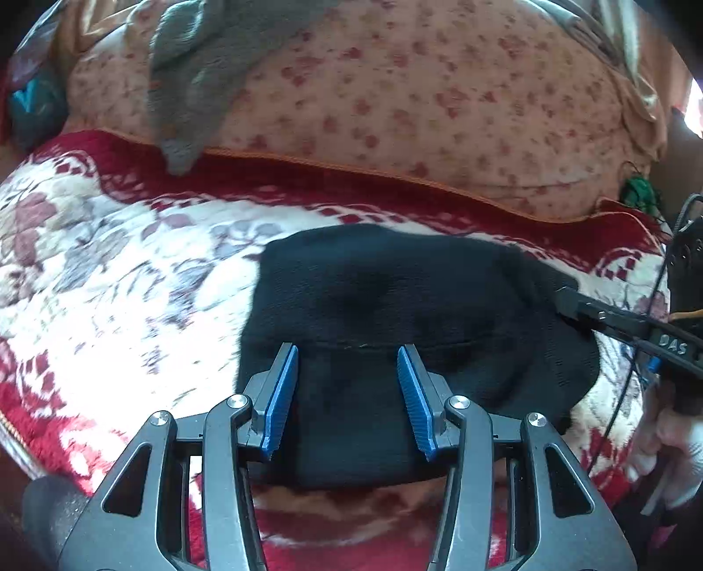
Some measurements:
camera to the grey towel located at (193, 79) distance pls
27.9 centimetres
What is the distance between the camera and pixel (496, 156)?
38.7 centimetres
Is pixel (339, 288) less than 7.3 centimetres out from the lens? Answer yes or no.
no
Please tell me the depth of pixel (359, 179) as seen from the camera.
39.3 centimetres
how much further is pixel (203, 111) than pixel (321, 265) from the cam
16.2 centimetres
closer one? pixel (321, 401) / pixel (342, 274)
pixel (321, 401)
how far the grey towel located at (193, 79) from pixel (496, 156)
52.6 centimetres
